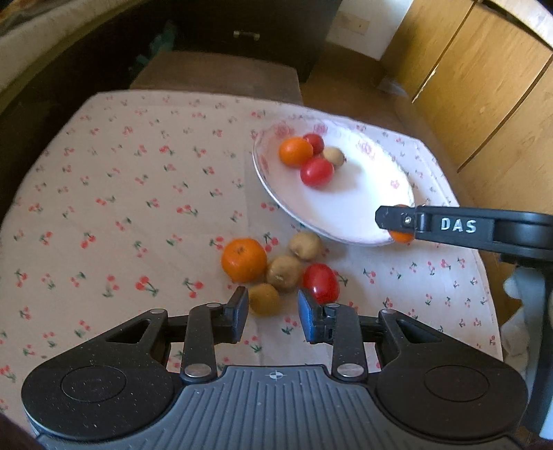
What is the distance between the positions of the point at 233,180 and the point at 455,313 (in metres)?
0.293

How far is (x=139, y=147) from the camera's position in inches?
9.80

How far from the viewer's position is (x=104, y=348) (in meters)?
0.061

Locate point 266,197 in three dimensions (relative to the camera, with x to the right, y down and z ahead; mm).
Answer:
(-10, -37, 256)

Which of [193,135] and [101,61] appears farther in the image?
[101,61]

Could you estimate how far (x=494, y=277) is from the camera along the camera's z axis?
1.798 feet

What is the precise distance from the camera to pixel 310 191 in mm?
268

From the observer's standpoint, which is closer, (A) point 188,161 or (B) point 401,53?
(A) point 188,161

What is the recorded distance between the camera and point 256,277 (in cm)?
19.5

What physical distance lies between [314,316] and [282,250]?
0.399ft

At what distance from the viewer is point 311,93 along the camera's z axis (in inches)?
35.20

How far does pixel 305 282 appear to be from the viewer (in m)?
0.203

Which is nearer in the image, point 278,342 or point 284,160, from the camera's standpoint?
point 278,342

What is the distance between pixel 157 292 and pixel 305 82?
3.312 ft

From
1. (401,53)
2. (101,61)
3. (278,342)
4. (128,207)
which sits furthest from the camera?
(401,53)

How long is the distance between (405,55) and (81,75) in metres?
1.282

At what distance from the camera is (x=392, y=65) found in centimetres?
102.0

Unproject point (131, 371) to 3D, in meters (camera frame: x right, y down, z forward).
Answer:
(-0.039, 0.036, 0.054)

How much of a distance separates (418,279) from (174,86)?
16.51 inches

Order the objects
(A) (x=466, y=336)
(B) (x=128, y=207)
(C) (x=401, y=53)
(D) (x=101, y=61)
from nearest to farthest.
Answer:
(B) (x=128, y=207), (A) (x=466, y=336), (D) (x=101, y=61), (C) (x=401, y=53)

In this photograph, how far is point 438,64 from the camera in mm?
720

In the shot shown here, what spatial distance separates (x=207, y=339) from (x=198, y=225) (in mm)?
154

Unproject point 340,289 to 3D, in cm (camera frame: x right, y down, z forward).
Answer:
(5.7, 4.8, 22.2)
